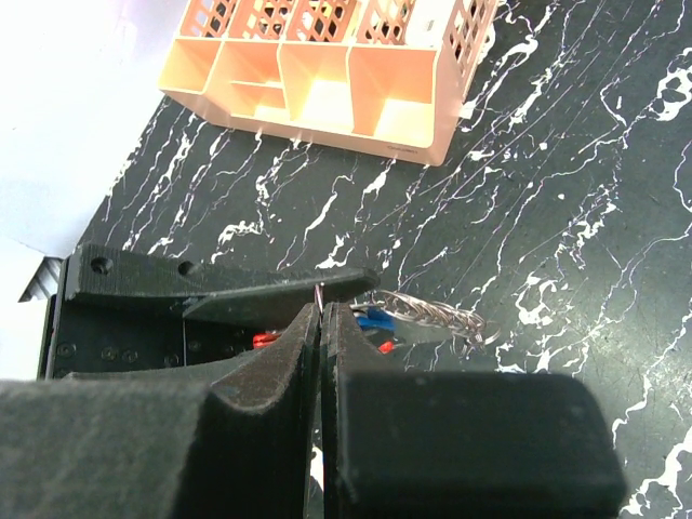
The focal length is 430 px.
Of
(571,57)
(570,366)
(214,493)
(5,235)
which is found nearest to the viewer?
(214,493)

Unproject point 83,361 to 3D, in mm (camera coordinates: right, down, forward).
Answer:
(-96, 36, 153)

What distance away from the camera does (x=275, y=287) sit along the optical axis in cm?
17.5

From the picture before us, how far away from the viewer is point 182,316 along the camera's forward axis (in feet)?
0.580

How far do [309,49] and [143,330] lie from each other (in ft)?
1.059

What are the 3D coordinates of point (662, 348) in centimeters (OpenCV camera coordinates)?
(22.6, 6.1, 30.1)

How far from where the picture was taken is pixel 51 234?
0.636m

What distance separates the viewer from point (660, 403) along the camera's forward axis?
0.969 feet

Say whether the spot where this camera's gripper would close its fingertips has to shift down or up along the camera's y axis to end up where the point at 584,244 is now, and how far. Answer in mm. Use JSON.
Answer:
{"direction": "up", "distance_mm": 32}

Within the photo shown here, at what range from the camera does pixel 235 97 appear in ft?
1.549

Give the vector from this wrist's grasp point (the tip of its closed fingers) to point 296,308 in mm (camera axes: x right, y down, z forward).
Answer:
(-14, 3, 37)

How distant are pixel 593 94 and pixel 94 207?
65.7 centimetres

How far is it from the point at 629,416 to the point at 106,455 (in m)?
0.363

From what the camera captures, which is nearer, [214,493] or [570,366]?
[214,493]

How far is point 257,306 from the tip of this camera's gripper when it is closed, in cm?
4.3

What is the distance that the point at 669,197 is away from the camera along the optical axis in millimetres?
317

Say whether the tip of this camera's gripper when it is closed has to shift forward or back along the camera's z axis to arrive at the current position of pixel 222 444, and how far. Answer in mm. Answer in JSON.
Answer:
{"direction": "back", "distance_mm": 117}

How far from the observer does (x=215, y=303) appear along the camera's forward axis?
0.173 meters

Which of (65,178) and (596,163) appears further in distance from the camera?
(65,178)

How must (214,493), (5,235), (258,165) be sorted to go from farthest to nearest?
(5,235), (258,165), (214,493)

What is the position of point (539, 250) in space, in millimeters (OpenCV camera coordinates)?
(159, -11, 350)

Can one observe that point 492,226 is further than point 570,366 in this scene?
Yes

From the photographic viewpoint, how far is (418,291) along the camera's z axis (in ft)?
1.276

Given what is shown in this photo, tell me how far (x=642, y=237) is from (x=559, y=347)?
0.342 feet

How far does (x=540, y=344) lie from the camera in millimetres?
336

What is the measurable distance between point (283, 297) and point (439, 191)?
0.261m

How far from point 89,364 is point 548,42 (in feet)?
1.410
